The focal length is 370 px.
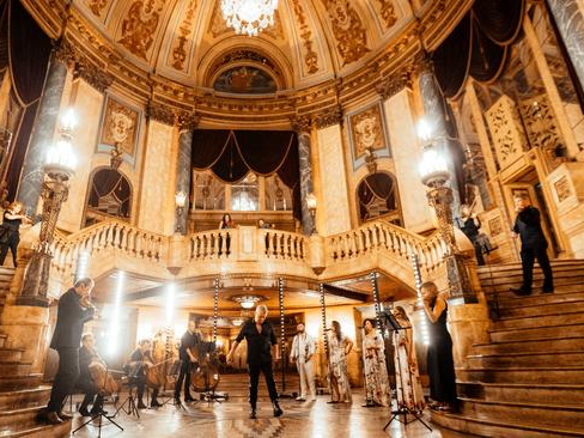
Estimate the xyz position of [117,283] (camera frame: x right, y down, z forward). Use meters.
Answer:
(-4.40, 1.61, 8.94)

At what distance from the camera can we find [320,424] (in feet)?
12.8

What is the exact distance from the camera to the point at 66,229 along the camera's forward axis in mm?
9137

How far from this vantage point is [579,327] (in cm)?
420

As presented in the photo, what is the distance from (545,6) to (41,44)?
1214cm

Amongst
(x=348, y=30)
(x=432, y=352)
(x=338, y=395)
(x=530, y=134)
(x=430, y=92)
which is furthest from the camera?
(x=348, y=30)

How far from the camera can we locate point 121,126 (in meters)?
11.7

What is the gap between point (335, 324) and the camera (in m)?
7.17

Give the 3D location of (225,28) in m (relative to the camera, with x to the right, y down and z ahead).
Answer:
(-2.74, -7.78, 14.87)

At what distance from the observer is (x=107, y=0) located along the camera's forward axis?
11592 mm

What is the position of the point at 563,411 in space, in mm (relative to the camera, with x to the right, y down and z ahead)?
(1983, 1418, 2936)

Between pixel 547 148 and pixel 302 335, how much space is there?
6.66 metres

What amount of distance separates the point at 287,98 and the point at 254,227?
689 cm

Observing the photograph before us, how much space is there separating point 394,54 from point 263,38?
5.62m

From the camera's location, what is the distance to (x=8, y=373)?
3538 mm

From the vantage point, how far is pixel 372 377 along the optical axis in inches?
236

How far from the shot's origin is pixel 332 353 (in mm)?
6795

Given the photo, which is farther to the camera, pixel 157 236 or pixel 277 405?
pixel 157 236

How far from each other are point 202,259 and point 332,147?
6364 millimetres

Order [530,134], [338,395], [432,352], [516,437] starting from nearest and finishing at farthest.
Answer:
1. [516,437]
2. [432,352]
3. [338,395]
4. [530,134]

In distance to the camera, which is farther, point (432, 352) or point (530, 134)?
point (530, 134)

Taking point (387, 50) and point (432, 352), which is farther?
point (387, 50)

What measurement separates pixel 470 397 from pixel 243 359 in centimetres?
1011
